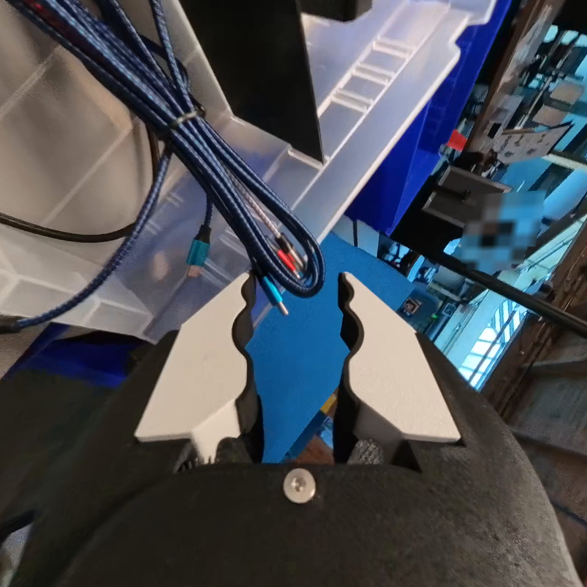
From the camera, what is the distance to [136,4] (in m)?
0.123

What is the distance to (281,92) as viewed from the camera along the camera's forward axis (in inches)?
5.40

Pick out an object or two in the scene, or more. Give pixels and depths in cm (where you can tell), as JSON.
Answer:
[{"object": "clear bin", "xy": [361, 84]}, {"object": "red plug", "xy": [286, 257], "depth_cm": 14.0}, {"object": "thin black cable", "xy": [66, 235]}, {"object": "black block", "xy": [256, 67], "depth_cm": 13.3}]

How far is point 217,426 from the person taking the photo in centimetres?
6.6

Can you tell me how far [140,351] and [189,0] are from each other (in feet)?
0.792

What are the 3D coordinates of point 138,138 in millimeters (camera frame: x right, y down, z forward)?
(-84, -84, 152)

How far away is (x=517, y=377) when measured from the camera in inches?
187.70

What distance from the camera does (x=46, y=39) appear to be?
0.359 feet

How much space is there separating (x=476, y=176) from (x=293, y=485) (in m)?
1.645

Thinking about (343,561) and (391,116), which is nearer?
(343,561)

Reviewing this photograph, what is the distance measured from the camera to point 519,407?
4.479m

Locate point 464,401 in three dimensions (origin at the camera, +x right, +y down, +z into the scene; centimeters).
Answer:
(4.6, 2.9, 7.0)

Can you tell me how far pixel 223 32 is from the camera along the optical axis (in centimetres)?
12.8

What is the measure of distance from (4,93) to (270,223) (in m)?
0.112

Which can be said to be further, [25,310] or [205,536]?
[25,310]

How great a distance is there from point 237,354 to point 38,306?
9.1 centimetres

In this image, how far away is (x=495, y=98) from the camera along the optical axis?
1.503 m

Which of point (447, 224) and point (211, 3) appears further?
point (447, 224)
